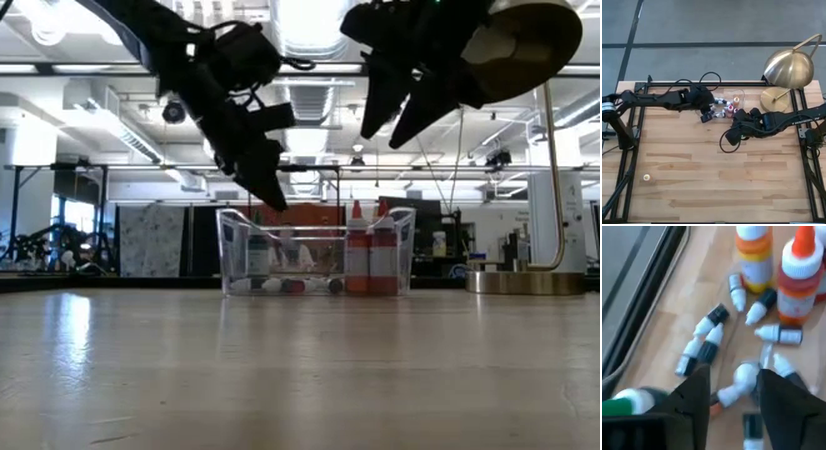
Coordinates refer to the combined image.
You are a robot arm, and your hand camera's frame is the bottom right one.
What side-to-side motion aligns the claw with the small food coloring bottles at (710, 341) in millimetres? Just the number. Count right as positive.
-19
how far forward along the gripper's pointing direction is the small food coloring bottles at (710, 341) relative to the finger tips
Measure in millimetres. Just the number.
132
